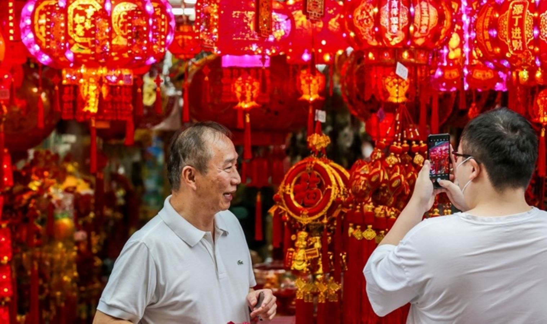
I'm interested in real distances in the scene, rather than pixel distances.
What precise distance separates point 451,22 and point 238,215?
3.80 m

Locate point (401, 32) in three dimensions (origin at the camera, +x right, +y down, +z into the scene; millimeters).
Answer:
(513, -517, 3670)

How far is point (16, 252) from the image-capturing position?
5.32 metres

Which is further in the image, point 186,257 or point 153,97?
point 153,97

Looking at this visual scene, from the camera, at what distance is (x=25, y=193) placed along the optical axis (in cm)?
534

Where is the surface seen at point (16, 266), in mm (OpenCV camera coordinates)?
(-1676, 681, 5969)

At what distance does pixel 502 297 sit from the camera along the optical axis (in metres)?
2.19

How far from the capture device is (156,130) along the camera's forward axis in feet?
24.5

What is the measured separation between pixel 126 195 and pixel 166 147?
2.15 ft

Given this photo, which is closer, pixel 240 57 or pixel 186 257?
pixel 186 257

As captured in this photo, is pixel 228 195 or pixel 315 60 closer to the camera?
pixel 228 195

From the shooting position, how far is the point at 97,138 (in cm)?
709

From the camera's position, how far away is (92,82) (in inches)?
168

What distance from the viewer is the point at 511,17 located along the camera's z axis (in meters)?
3.52

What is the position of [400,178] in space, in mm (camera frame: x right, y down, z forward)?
(502, 65, 3611)

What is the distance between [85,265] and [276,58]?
2.91 meters

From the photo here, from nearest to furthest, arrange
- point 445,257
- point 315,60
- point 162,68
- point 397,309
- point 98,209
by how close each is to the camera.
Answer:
1. point 445,257
2. point 397,309
3. point 315,60
4. point 162,68
5. point 98,209

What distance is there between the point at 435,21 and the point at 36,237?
303cm

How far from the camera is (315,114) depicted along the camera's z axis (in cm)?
439

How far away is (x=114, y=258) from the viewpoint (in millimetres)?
7988

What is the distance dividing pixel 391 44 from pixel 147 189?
17.9 feet

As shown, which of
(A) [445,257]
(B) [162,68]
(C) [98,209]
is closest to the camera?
(A) [445,257]

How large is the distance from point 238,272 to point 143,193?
6255mm
